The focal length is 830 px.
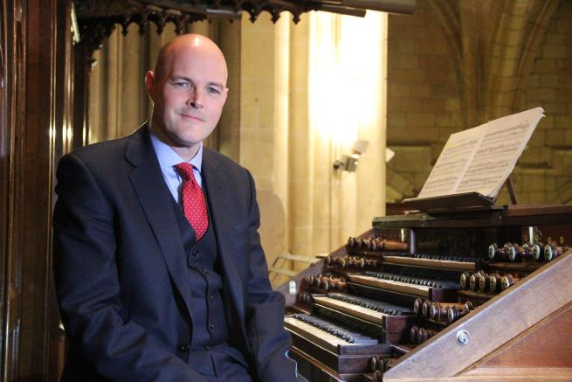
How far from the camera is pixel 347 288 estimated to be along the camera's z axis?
470 centimetres

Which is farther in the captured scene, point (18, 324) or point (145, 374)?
point (18, 324)

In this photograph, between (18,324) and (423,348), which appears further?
(18,324)

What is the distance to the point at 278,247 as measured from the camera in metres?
8.81

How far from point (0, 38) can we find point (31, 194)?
0.99m

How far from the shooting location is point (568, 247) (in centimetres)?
304

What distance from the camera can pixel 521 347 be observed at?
2908mm

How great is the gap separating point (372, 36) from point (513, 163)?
597cm

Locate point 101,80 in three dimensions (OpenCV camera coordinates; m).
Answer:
(-1.81, -1.08, 8.15)

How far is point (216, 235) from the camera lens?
2371 mm

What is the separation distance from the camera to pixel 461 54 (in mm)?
17328

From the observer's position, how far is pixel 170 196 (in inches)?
91.7

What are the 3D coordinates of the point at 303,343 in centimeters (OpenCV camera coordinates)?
(8, 74, 401)

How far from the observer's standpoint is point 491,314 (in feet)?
9.48

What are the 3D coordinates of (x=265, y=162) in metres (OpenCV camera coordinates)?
(-0.21, -0.30, 8.70)

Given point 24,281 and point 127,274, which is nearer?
point 127,274

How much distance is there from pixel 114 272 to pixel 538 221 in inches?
72.7

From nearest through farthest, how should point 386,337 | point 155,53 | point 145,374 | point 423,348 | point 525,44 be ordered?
point 145,374
point 423,348
point 386,337
point 155,53
point 525,44

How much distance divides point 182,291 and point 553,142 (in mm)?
16649

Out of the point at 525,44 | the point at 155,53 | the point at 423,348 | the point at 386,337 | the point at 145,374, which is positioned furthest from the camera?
the point at 525,44

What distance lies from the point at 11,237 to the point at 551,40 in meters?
16.1

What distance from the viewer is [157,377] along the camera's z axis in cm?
208

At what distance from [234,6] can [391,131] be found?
41.2 feet
